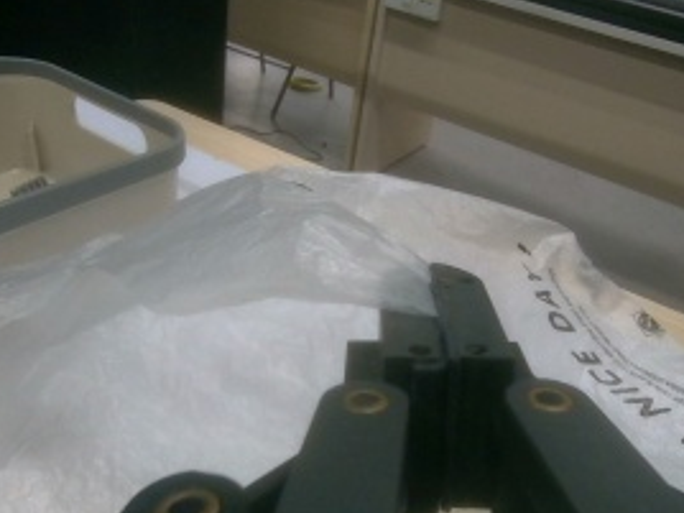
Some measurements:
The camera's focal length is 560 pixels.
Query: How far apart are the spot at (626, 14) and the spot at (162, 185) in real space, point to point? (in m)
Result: about 1.220 meters
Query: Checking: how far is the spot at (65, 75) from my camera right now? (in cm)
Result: about 43.3 centimeters
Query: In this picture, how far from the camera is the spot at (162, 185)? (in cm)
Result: about 36.1 centimeters
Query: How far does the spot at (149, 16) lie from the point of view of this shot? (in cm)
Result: about 126.1 centimeters
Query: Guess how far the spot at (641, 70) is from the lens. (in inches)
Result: about 51.6 inches
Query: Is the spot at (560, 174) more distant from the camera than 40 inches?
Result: yes
